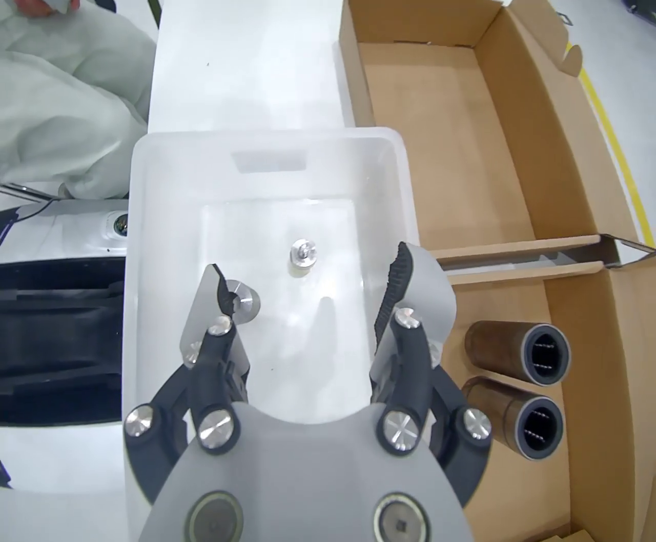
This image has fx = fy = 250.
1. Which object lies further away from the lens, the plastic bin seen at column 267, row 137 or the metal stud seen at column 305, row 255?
It's the metal stud.
